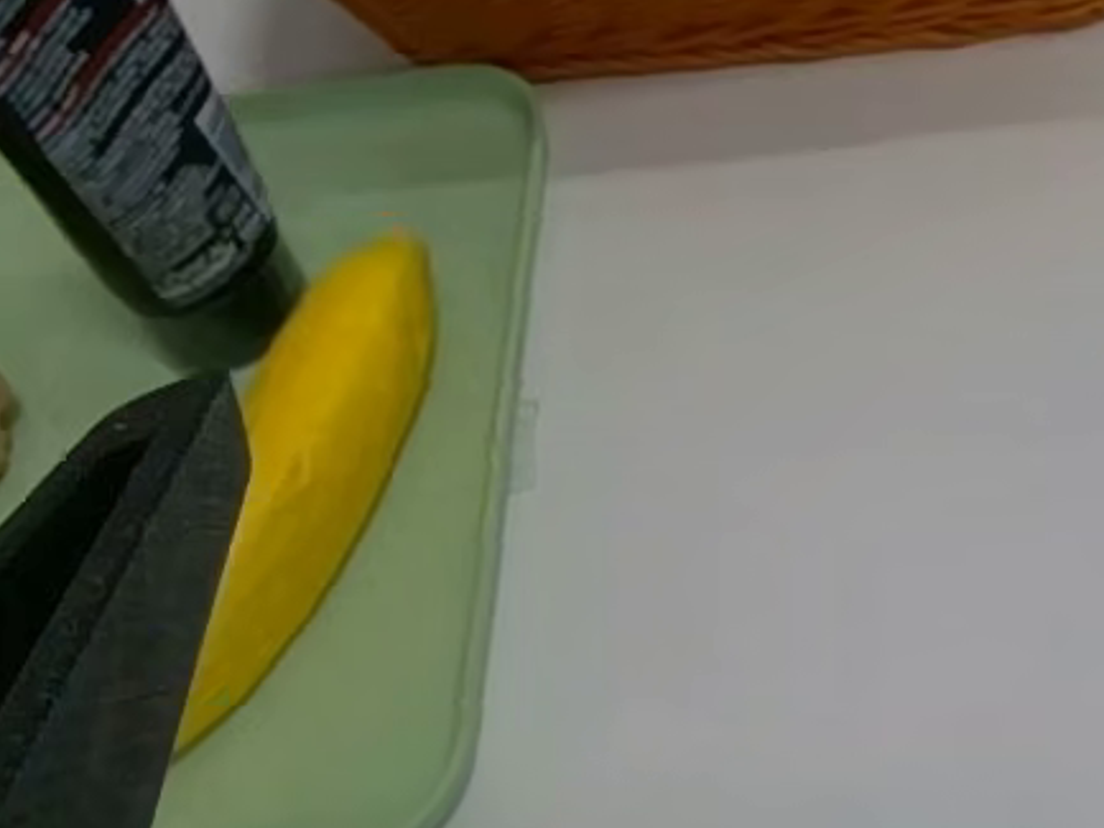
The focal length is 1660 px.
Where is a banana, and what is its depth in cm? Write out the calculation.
Pixel: (327, 401)
Edges: (186, 747), (401, 235)
Span in pixels = √((401 − 186)² + (747 − 235)²) = 555 px
Real span ≈ 14.2 cm
Distance = focal length × real span ÷ span in pixels = 1660 × 14.2 ÷ 555 = 42.5 cm
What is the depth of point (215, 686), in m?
0.375
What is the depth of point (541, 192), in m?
0.472
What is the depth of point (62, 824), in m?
0.086
